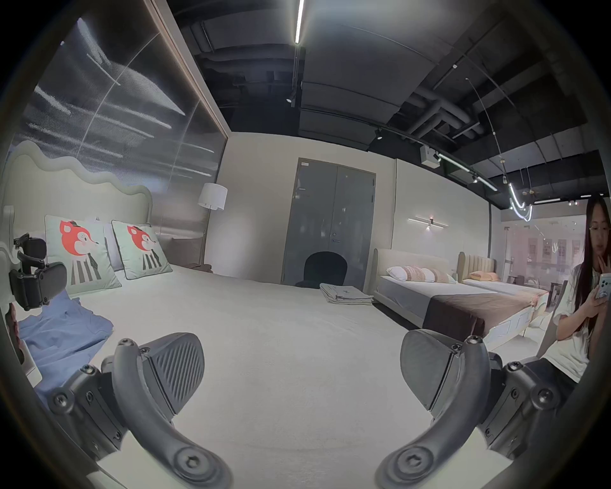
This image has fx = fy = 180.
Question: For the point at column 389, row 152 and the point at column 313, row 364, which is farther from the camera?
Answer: point at column 389, row 152

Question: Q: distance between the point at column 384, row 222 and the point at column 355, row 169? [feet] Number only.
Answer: 3.5

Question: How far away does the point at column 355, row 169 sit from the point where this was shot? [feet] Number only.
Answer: 9.9

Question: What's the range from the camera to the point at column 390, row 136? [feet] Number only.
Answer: 10.2

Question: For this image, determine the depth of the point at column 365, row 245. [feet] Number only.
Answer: 10.0

